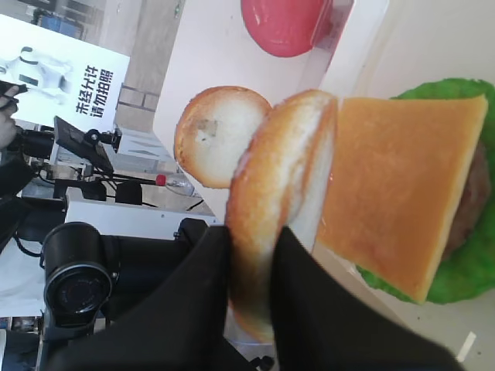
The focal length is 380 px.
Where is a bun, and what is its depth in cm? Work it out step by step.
Position in the image: (219, 123)
Endpoints: (191, 175), (239, 87)
Apparent size = sqrt((239 - 191)^2 + (175 - 87)^2) = 100 px
Physical size: about 8.6 cm
Distance from the camera = focal length * physical size / apparent size = 380 * 8.6 / 100 = 32.7 cm
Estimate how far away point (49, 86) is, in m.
2.687
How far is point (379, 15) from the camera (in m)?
0.271
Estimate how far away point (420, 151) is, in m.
0.175
